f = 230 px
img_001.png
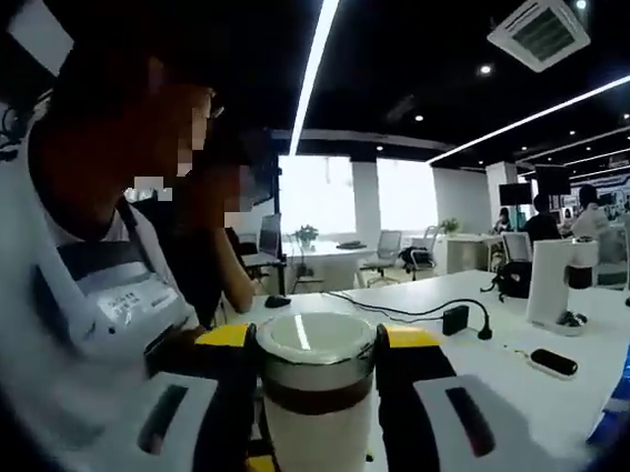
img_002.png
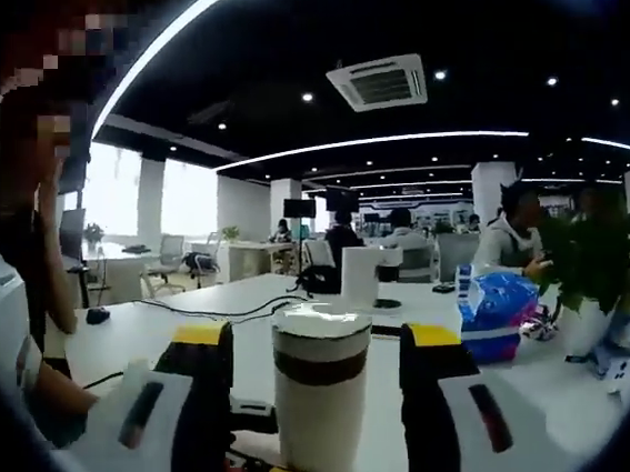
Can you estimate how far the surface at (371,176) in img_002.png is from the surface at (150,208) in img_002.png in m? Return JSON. {"value_m": 5.27}
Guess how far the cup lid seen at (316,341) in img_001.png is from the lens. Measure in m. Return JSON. {"value_m": 0.09}
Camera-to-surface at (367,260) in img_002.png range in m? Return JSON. {"value_m": 0.73}
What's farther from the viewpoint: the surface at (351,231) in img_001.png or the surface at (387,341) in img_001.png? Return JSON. {"value": "surface at (351,231) in img_001.png"}
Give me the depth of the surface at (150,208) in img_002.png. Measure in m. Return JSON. {"value_m": 4.06}
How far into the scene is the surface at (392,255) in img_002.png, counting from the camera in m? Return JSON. {"value_m": 0.70}
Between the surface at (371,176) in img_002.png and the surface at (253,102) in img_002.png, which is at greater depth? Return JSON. {"value": "surface at (371,176) in img_002.png"}
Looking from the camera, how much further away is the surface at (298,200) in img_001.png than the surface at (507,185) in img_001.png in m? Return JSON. {"value_m": 1.94}
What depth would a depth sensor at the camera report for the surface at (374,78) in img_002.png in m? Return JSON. {"value_m": 2.11}
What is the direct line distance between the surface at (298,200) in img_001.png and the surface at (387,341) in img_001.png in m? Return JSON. {"value_m": 4.86}
